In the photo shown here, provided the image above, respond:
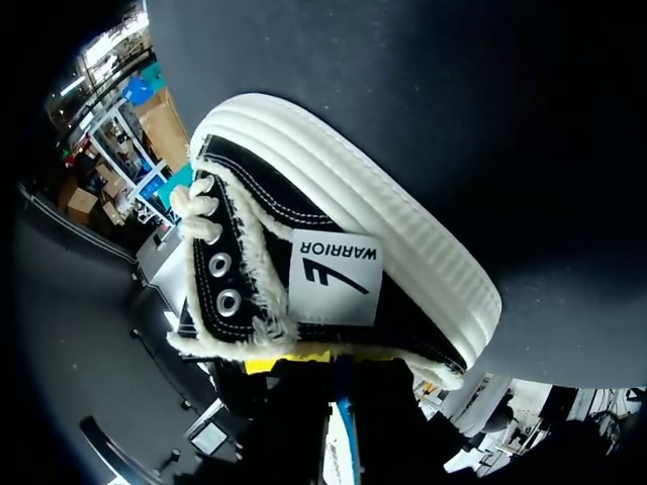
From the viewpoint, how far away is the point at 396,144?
72 millimetres

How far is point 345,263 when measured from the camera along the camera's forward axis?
0.251ft

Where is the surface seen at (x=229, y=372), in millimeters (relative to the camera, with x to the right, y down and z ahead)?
(-101, 109, 161)

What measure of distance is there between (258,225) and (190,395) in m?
3.777

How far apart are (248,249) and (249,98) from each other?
0.094m

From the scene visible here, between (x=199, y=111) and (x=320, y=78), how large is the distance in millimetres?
244

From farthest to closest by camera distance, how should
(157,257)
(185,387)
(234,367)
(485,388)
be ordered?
(157,257)
(185,387)
(485,388)
(234,367)

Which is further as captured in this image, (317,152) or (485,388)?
(485,388)

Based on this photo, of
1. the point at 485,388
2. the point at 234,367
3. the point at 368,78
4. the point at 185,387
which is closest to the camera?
the point at 368,78

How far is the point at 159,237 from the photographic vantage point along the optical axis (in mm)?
2642

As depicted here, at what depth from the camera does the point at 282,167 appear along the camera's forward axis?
3.37 inches

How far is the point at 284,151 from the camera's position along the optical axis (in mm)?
85

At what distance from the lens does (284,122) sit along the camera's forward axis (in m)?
0.086

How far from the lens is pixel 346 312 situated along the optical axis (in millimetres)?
77

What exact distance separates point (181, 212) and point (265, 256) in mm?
93

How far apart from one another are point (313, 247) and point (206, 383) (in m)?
3.660

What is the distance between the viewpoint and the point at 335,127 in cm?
8.7

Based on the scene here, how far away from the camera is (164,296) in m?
2.617

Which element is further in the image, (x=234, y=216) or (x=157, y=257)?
(x=157, y=257)

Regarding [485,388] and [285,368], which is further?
[485,388]

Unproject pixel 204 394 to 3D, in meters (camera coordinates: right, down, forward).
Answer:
(-2.070, 2.144, 2.328)

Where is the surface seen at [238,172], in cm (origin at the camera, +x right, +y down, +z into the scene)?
(-4.9, -4.3, 9.2)

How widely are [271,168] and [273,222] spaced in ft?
0.085
